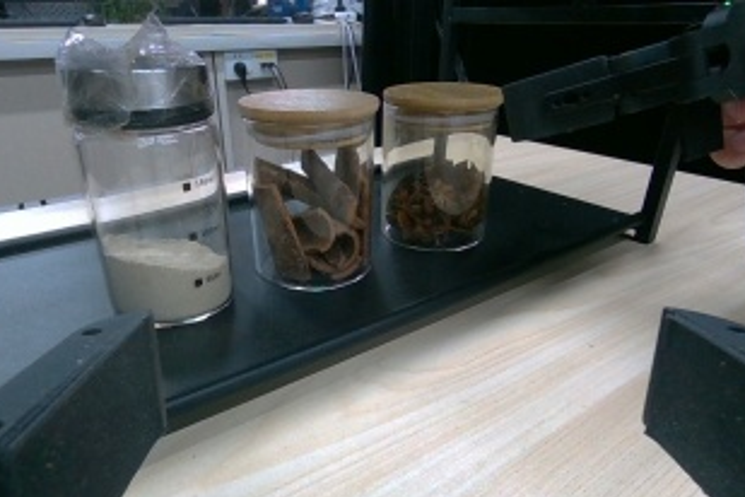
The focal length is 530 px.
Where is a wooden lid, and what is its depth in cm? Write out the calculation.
Pixel: (329, 107)
Edges: (239, 107), (377, 107)
Apparent span = 377 - 239 = 138 px
Actual span: about 6.2 cm
Depth = focal length * actual span / apparent span = 530 * 6.2 / 138 = 23.8 cm
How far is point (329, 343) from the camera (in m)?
0.216
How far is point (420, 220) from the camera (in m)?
0.300
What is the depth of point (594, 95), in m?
0.191
